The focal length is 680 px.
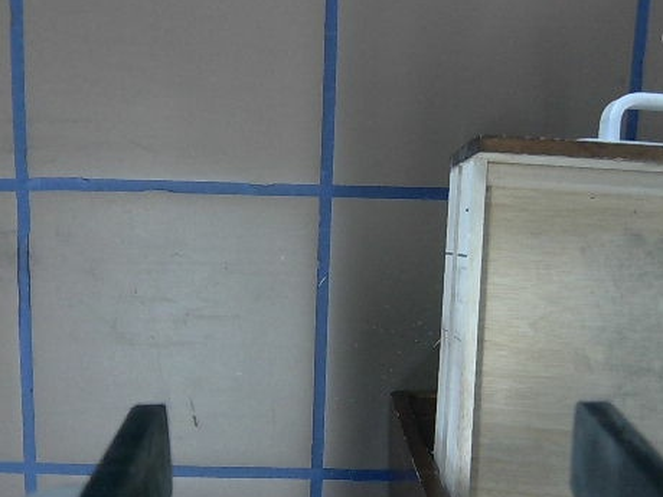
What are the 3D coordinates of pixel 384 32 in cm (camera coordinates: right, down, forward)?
(4.0, -16.7, 51.9)

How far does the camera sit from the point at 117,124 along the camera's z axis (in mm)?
522

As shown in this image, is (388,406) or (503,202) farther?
(388,406)

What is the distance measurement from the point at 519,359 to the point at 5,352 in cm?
40.0

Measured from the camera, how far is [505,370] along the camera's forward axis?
16.86 inches

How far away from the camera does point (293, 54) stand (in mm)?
519

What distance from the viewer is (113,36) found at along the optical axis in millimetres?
514

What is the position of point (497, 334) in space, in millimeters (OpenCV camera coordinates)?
(105, 55, 428)

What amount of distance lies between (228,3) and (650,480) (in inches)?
18.89

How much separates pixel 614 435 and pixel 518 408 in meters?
0.318

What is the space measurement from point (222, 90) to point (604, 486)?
44.9cm

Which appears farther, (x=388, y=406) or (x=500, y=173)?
(x=388, y=406)

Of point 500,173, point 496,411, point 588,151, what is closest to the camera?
point 588,151

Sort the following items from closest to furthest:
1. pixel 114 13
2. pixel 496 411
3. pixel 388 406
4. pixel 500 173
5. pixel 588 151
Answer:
pixel 588 151 < pixel 500 173 < pixel 496 411 < pixel 114 13 < pixel 388 406

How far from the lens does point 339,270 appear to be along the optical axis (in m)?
0.541

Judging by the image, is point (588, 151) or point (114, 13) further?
point (114, 13)

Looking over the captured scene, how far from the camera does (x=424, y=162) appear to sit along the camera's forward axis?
1.747ft

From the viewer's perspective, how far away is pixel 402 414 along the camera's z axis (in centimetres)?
50.2

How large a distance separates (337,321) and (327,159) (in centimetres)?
13.1

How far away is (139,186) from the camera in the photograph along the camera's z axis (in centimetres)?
52.8

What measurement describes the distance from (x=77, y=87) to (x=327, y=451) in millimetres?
354

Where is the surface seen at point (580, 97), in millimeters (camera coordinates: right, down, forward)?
(194, -118, 529)

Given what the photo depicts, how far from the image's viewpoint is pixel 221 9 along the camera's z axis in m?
0.513
